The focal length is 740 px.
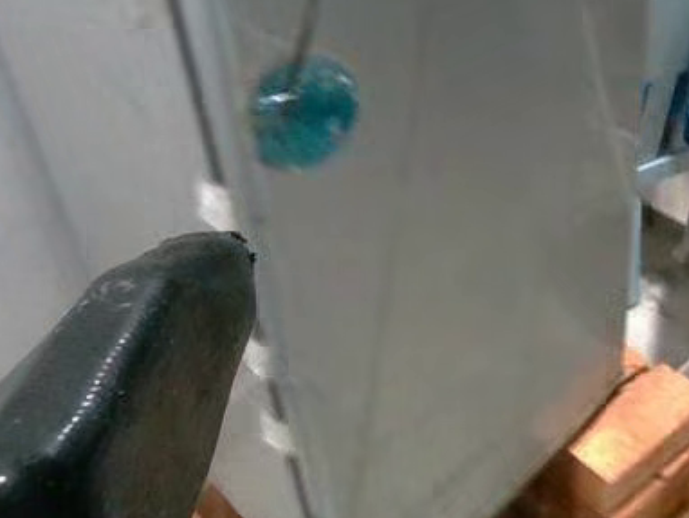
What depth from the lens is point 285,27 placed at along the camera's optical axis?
39.6 cm

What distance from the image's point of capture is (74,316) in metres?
0.077

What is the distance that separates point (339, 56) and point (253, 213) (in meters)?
0.104

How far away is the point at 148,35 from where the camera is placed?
0.423 meters

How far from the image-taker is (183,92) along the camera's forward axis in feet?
1.384

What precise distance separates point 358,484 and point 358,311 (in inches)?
6.34

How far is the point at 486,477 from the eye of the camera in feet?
2.370

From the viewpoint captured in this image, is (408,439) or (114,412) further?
(408,439)

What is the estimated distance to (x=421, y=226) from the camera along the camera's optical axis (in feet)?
1.701

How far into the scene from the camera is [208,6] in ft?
1.214

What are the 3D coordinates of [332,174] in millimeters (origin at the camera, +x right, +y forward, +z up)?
(-7, 451, 51)

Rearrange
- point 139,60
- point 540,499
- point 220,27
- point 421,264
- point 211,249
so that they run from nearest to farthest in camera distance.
point 211,249 < point 220,27 < point 139,60 < point 421,264 < point 540,499

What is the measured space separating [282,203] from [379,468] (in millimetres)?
265

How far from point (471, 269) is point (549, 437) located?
1.003 ft

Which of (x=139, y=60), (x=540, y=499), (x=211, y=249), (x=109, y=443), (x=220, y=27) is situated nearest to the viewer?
(x=109, y=443)

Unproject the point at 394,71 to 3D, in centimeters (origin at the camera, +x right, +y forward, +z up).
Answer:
(3.1, 45.0, 11.6)

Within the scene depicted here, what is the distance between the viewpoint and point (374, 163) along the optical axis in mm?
468

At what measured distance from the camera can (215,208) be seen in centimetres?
46.1

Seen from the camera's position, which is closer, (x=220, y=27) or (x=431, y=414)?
(x=220, y=27)

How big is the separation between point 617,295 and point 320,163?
1.612 feet

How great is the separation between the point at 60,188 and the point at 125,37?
1.321ft

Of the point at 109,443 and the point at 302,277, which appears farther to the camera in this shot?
the point at 302,277

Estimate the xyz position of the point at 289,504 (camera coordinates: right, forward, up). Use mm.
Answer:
(-46, 645, -210)
